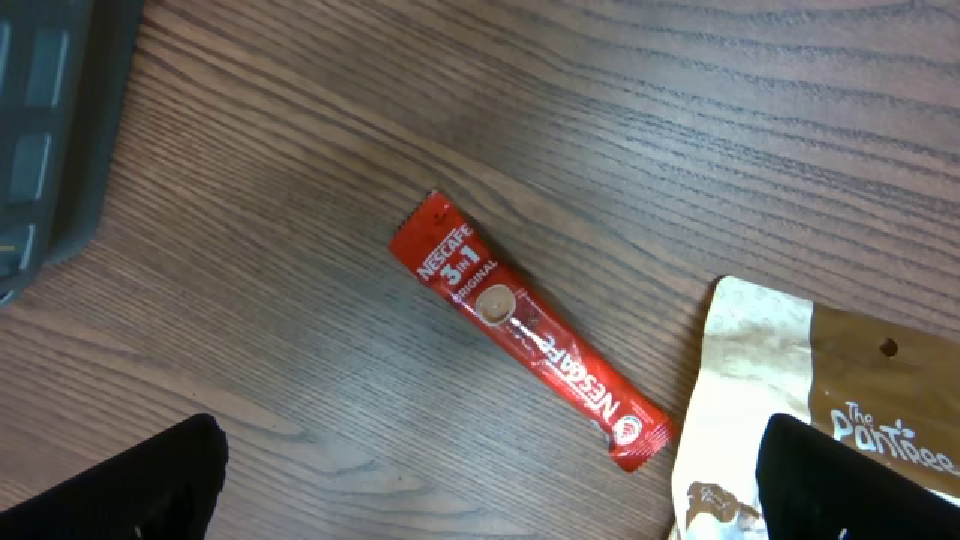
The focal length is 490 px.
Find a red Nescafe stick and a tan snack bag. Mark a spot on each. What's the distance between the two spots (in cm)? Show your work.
Red Nescafe stick: pixel (438, 246), depth ≈ 20.9 cm
Tan snack bag: pixel (807, 360), depth ≈ 20.4 cm
Difference across the image ≈ 16.3 cm
Depth difference = 20.9 - 20.4 = 0.5 cm
Distance = √(difference across the image² + depth difference²) = √(16.3² + 0.5²) = 16.3 cm
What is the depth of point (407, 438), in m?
0.248
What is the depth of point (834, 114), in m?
0.188
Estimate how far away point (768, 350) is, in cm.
21.0
